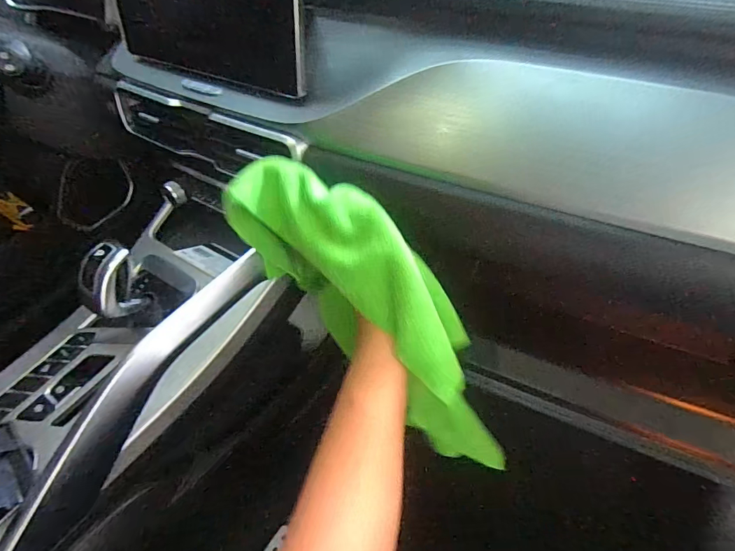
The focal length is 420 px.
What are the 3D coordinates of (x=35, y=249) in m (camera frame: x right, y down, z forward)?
(-0.784, -0.062, 1.044)

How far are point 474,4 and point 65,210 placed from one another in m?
1.039

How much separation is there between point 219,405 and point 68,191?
0.751m

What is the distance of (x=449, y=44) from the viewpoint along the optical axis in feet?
1.150

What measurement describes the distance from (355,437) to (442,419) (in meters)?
0.118

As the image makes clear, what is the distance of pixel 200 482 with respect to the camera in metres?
0.546

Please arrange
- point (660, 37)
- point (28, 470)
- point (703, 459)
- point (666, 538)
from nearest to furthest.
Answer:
point (660, 37), point (703, 459), point (28, 470), point (666, 538)

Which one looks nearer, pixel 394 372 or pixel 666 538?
pixel 394 372

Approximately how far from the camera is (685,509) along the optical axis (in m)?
0.505

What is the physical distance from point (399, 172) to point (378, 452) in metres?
0.230

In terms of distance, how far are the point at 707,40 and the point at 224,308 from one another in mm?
435

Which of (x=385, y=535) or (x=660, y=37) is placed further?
(x=385, y=535)

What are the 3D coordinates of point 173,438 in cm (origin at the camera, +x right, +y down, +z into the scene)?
(-23.1, 19.5, 51.8)

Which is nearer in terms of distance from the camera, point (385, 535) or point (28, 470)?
point (385, 535)

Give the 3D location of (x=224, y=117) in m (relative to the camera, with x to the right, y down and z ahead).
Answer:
(-0.142, -0.159, 0.430)

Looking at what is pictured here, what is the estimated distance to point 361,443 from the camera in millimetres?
329

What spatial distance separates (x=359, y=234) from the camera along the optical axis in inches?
12.85

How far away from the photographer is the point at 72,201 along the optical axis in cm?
102.0

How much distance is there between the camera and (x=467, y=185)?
32.8 cm

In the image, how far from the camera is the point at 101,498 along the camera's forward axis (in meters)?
0.442

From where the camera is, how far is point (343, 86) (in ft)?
1.276

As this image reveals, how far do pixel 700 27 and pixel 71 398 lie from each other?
2.049 feet

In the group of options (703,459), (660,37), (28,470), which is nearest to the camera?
(660,37)
